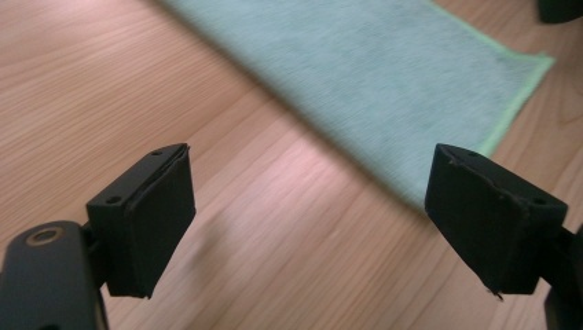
Which is farther out, the spot at pixel column 117, row 28 or the spot at pixel column 491, row 260? Use a full sentence.
Answer: In this photo, of the spot at pixel column 117, row 28 and the spot at pixel column 491, row 260, the more distant one is the spot at pixel column 117, row 28.
What's the distance from my viewpoint to the cloth at column 385, row 76 in cm? Use a full sentence.
Answer: The camera sees the cloth at column 385, row 76 at a depth of 16.5 cm.
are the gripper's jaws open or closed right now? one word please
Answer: open
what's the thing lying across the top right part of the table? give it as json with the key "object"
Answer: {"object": "cloth"}
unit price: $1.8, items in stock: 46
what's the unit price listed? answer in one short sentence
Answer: the unit price is $1.8.
Estimate how far from the lens the spot at pixel column 65, row 73 is. (Unit: cm) Use a full sentence.
Answer: The estimated depth of the spot at pixel column 65, row 73 from the camera is 15.2 cm.
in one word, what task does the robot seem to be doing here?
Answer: folding
